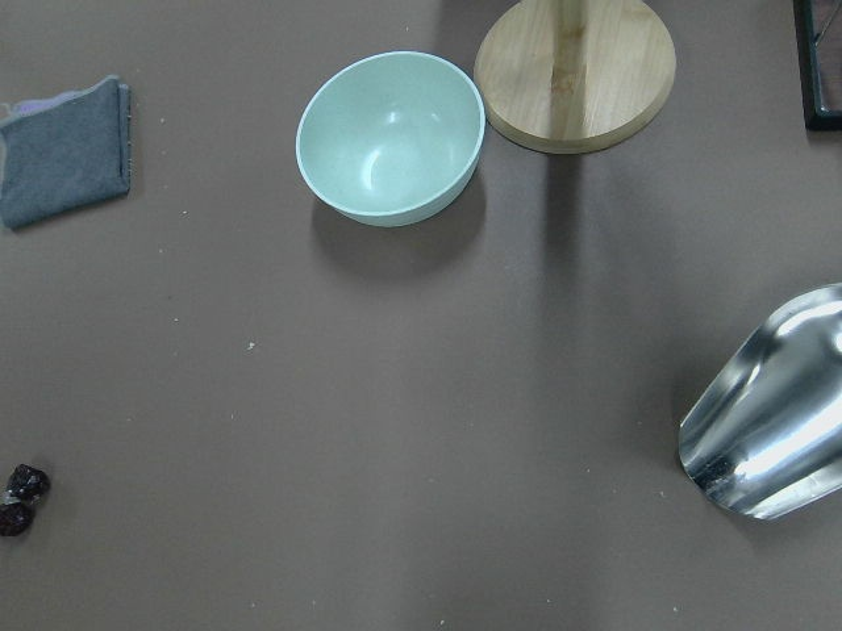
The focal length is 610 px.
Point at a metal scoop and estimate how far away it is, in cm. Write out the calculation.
Location: (761, 434)
Edges: (760, 325), (760, 518)
Span in the image = 518 − 325 = 193 px
Actual span ≈ 10.8 cm
Distance = focal length × actual span ÷ span in the image = 610 × 10.8 ÷ 193 = 34.1 cm
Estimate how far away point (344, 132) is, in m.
0.46
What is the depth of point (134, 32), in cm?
58.5
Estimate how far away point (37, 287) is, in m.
0.51
